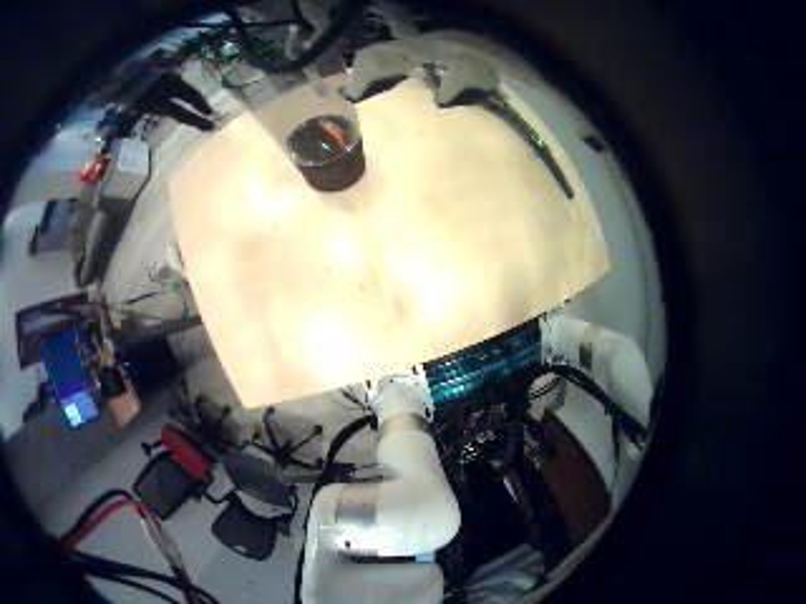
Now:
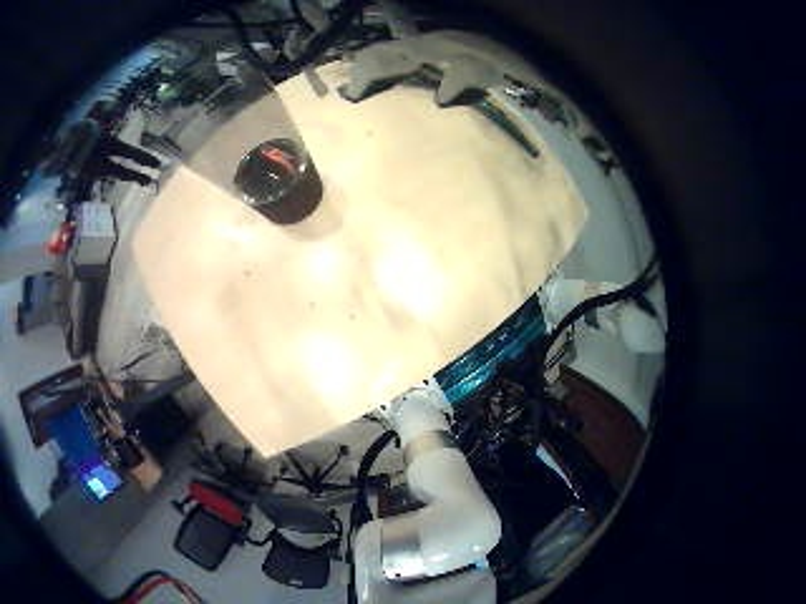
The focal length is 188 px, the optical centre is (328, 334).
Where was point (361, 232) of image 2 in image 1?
[389, 216]
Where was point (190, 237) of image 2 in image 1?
[228, 185]
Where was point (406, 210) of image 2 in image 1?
[435, 207]
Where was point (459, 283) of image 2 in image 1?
[468, 286]
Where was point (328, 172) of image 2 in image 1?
[374, 155]
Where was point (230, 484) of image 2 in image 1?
[202, 439]
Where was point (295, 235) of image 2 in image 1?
[329, 203]
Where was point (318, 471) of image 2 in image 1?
[289, 445]
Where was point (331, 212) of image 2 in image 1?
[367, 191]
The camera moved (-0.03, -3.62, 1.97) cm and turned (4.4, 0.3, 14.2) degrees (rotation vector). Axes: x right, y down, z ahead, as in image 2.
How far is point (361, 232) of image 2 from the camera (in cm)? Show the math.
Same point in image 1: (389, 216)
Lens distortion: too large to triangulate
Depth by eye ≈ 28.7 cm
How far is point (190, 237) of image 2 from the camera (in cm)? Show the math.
Same point in image 1: (228, 185)
Lens distortion: too large to triangulate
Depth by eye ≈ 33.5 cm
